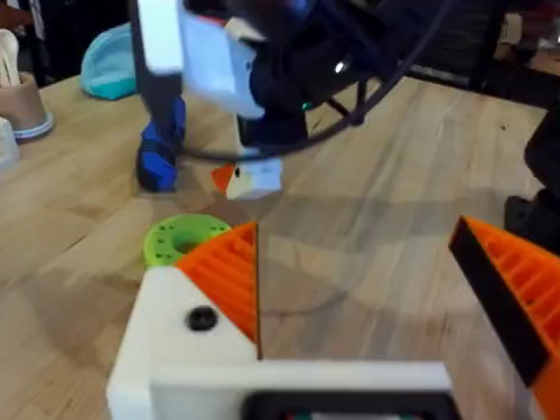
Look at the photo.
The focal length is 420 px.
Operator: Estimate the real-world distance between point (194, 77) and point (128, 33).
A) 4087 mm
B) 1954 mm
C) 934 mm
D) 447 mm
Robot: D
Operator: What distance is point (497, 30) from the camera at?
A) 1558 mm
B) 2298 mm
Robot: A
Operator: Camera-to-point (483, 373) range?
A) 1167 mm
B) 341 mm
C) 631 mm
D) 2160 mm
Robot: B
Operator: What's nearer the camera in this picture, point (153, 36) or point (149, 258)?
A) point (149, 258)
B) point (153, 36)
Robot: B
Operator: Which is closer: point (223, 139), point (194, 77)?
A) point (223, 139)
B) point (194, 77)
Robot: B
